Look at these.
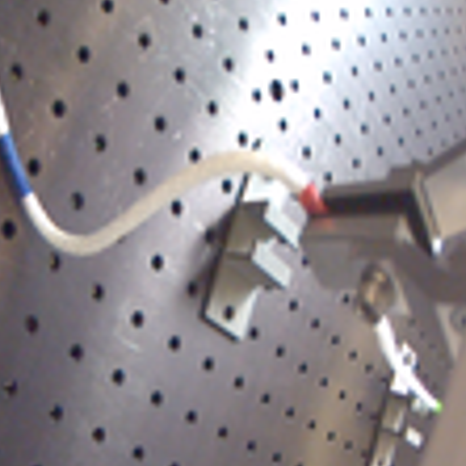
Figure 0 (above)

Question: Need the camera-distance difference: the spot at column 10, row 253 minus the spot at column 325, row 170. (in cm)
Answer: Around -12.3 centimeters.

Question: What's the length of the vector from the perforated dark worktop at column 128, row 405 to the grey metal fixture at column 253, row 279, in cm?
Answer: Around 8.8 centimeters.

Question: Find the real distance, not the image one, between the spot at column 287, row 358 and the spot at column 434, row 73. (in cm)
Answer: Around 28.0 centimeters.

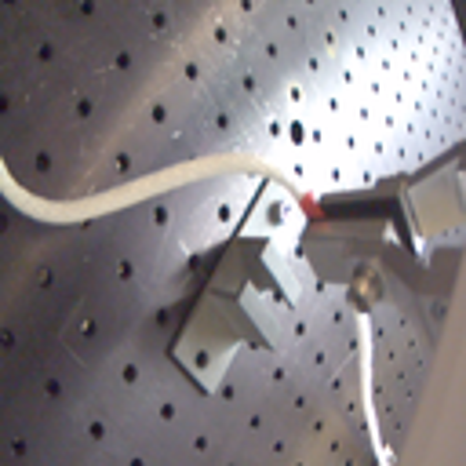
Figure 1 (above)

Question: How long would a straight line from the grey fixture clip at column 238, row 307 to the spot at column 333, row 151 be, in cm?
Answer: Around 11.3 centimeters.

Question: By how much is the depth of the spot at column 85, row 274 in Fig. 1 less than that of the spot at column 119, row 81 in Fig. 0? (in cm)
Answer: 6.5 centimeters.

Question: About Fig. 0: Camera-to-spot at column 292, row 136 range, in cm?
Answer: Around 28.1 centimeters.

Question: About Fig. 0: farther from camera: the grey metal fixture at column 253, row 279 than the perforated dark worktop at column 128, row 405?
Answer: Yep.

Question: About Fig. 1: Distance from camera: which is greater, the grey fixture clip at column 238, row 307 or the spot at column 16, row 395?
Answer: The grey fixture clip at column 238, row 307.

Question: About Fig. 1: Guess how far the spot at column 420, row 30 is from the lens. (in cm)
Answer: Around 31.8 centimeters.

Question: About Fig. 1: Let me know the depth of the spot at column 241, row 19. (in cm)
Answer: Around 19.2 centimeters.

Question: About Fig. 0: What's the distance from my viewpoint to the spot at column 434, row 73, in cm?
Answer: Around 40.7 centimeters.

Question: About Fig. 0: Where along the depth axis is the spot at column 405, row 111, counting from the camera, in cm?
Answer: Around 37.3 centimeters.

